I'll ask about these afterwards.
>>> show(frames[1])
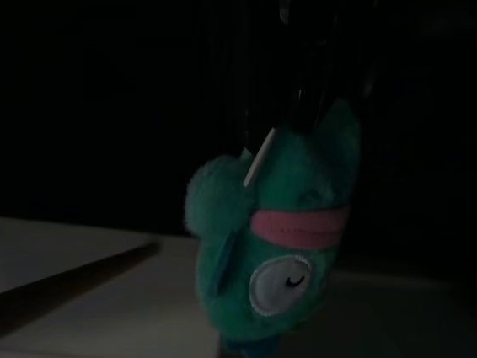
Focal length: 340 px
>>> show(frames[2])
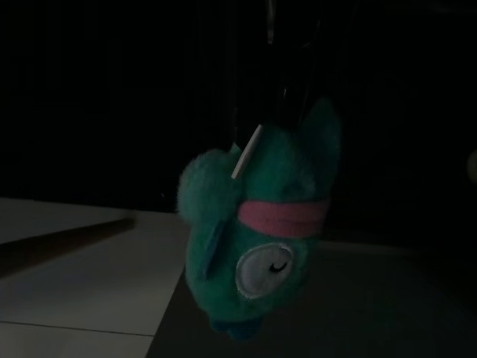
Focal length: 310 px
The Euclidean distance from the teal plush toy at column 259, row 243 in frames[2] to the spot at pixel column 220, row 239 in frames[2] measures 12 millimeters.
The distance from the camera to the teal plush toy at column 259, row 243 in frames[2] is 99 millimeters.
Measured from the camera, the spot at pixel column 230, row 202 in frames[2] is 93 millimeters away.
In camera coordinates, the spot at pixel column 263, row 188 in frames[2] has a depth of 91 millimeters.
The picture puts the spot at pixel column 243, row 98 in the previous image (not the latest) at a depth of 79 millimeters.
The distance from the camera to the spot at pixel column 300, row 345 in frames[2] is 307 millimeters.
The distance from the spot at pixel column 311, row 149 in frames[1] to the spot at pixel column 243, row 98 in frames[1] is 22 millimeters.
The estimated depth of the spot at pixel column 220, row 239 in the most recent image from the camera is 98 millimeters.
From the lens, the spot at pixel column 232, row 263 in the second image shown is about 103 millimeters away.
